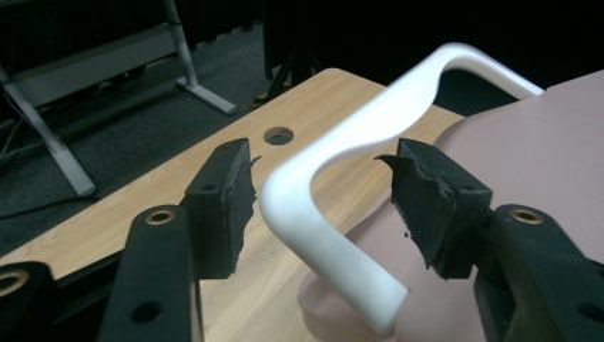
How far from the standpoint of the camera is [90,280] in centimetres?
6.8

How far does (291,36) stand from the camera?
57.47 inches

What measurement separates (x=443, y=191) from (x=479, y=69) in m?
0.192

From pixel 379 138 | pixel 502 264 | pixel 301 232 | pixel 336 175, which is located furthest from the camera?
pixel 336 175

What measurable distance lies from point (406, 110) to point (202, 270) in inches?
5.24

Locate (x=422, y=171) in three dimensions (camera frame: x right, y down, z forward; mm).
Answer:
(35, 0, 91)

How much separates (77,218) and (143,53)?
1437mm

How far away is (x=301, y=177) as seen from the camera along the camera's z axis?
0.451 feet

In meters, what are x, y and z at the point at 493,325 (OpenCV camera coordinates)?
(0.039, 0.032, 0.063)

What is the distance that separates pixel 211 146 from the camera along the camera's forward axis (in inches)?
19.55

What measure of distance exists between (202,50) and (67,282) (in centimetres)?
245.7

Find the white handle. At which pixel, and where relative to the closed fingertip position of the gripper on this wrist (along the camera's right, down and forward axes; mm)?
[295, 200], offset (-7, 17, 23)

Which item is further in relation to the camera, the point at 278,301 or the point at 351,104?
the point at 351,104

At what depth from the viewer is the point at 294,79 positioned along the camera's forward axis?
157.7 cm

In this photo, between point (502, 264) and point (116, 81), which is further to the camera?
point (116, 81)

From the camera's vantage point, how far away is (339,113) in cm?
55.5

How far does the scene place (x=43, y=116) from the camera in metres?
1.673

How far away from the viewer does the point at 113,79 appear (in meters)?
1.885
